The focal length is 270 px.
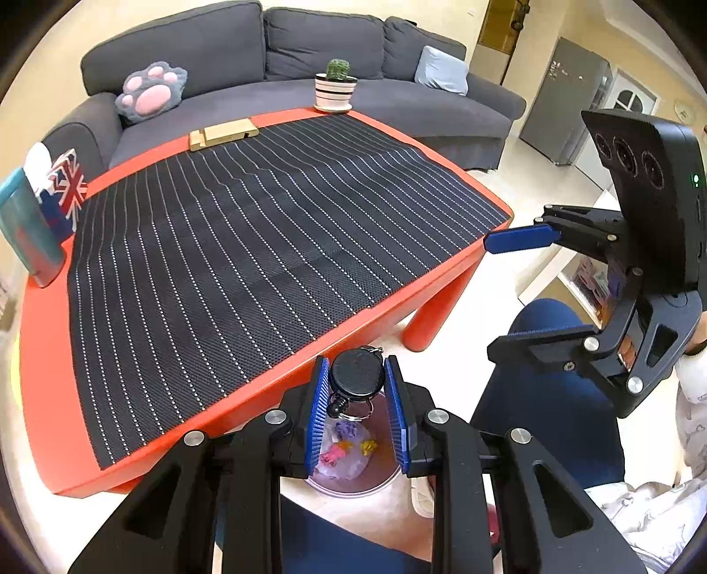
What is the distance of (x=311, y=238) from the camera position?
26.8 cm

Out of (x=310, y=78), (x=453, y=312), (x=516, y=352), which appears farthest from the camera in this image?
(x=310, y=78)

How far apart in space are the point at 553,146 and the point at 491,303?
9.724 ft

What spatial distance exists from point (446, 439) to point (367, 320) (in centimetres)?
15.8

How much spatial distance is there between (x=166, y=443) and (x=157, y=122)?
3.022 ft

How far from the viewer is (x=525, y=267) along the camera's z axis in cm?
104.5

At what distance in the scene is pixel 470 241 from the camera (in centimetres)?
30.6

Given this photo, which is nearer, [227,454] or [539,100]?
[227,454]

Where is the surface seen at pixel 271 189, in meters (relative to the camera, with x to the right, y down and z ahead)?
(-0.103, -0.133, 0.302)

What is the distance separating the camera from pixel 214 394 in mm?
167

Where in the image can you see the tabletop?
(49, 398)

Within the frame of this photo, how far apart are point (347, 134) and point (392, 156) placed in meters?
0.113

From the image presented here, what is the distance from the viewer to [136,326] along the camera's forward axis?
18.2cm

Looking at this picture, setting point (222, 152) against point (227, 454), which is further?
point (222, 152)

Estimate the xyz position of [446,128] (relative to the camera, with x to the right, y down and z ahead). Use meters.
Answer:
(0.422, -0.793, 1.036)

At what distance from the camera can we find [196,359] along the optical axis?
0.179 meters

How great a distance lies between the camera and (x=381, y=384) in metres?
0.114

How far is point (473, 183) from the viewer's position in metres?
0.410
